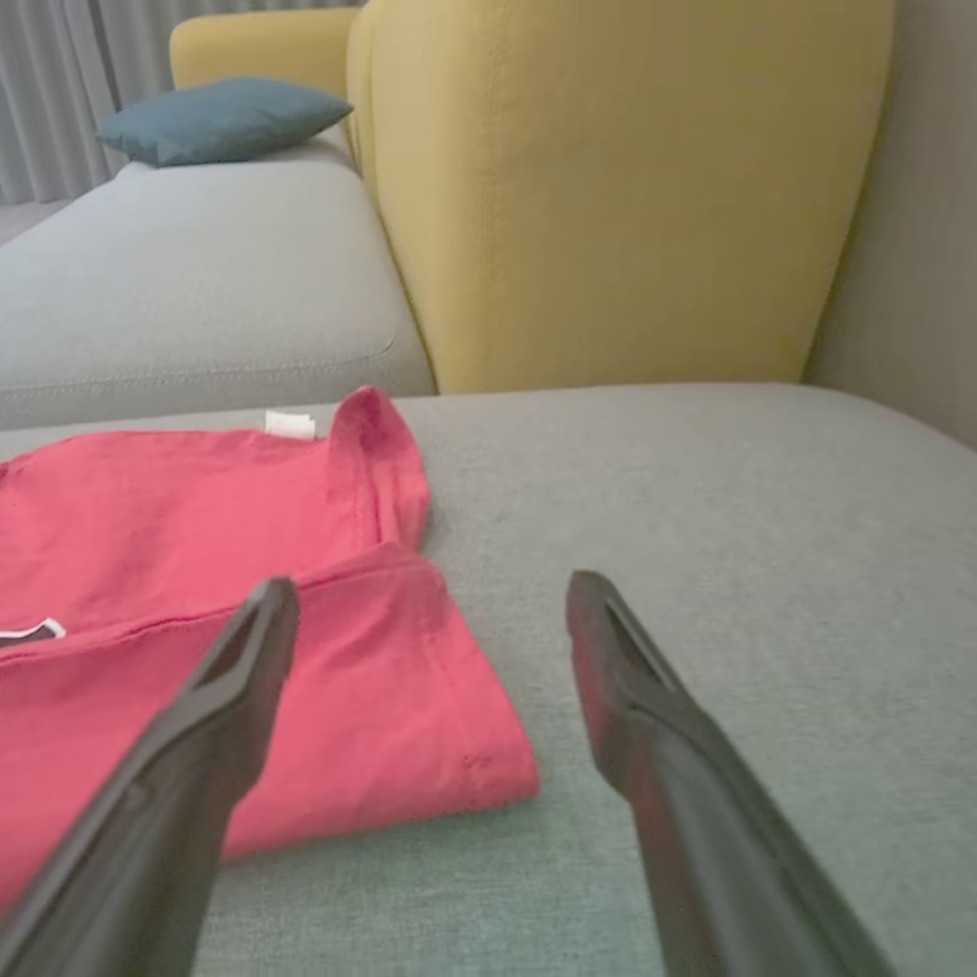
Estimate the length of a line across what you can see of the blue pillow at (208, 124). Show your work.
True size ≈ 53.4 cm
Edge pixels: (112, 146), (337, 97)
Size in the image = sqrt((337 - 112)^2 + (146 - 97)^2) = 230 px
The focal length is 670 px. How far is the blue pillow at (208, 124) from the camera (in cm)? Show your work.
Depth = focal length * true size / size in the image = 670 * 53.4 / 230 = 155.6 cm
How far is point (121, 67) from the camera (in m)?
3.004
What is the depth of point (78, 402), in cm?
55.4
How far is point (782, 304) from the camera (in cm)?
51.9
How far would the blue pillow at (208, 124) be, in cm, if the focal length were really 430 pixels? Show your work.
Depth = focal length * true size / size in the image = 430 * 53.4 / 230 = 99.8 cm
